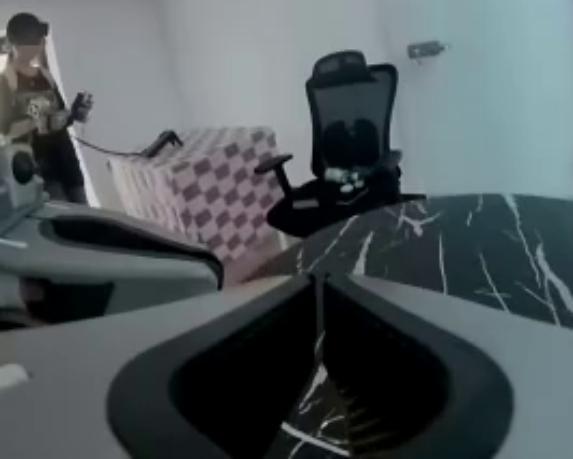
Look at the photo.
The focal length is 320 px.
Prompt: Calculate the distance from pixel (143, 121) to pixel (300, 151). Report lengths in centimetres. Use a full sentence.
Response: The direct distance between pixel (143, 121) and pixel (300, 151) works out to 150.2 cm.

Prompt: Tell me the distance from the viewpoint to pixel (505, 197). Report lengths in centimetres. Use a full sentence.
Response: From where the picture was taken, pixel (505, 197) is about 62.7 cm away.

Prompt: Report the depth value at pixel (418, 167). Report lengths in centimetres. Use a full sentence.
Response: Looking through the camera, pixel (418, 167) is about 179.9 cm away.

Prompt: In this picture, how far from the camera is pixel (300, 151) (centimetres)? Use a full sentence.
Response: Pixel (300, 151) is at a depth of 225.8 cm.

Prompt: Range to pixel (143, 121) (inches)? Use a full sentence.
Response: The range from the camera to pixel (143, 121) is 106.3 in.

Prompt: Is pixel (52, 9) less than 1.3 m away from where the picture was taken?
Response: No.

